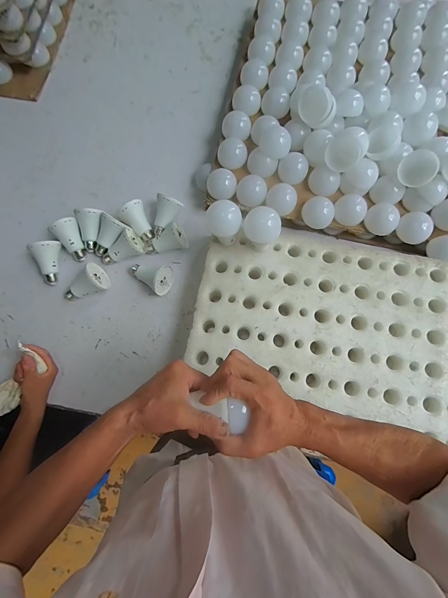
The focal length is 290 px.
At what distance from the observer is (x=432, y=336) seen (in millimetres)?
544

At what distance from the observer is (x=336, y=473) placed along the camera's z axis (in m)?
1.157

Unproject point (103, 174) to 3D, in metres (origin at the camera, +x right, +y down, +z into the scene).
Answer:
(-0.293, -0.304, 0.705)

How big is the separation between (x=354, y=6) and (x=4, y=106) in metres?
0.911

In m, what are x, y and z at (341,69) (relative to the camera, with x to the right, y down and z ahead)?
(0.274, -0.531, 0.672)

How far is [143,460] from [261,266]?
1.275 feet

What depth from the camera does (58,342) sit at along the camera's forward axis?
0.618 m

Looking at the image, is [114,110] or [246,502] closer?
[246,502]

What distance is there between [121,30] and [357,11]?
62.2 centimetres

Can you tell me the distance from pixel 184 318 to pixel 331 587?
19.12 inches

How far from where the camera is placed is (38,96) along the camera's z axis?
75.7 centimetres

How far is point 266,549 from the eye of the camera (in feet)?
0.721

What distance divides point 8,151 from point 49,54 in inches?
12.10

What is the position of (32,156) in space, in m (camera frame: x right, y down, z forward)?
(-0.474, -0.352, 0.717)

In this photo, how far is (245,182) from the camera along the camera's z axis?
621 millimetres

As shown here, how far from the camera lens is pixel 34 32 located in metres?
0.744

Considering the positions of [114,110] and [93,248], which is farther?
[114,110]

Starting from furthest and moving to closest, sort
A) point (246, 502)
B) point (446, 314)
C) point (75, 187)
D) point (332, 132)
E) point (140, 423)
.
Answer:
point (75, 187), point (332, 132), point (446, 314), point (140, 423), point (246, 502)

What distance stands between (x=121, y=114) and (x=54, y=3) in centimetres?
39.9

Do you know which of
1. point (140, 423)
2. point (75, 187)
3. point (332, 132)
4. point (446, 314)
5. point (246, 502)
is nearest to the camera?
point (246, 502)

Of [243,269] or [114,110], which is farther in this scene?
[114,110]

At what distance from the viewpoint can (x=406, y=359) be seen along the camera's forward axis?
53.4 centimetres

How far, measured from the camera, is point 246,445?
1.004 feet
